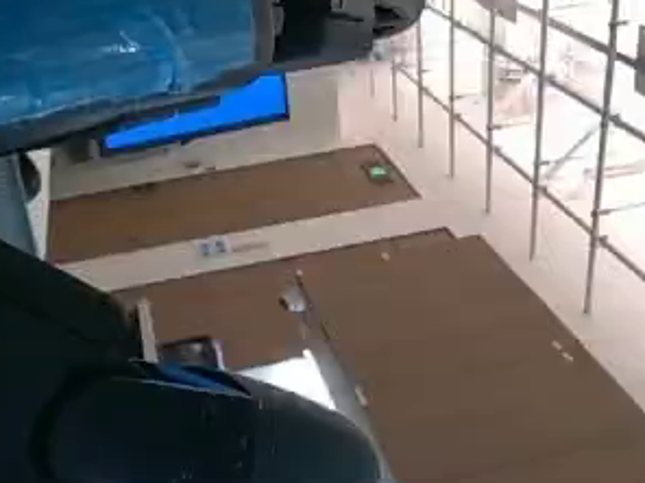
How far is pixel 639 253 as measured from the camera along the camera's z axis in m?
3.62

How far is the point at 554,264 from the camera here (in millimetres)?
3899

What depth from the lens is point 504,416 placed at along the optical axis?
9.462ft

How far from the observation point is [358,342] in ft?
10.94

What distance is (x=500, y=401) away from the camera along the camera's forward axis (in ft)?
9.70

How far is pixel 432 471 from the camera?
268.1cm

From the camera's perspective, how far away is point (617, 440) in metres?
2.75

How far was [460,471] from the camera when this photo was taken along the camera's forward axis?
2672 mm

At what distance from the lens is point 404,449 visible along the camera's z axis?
277.2 centimetres
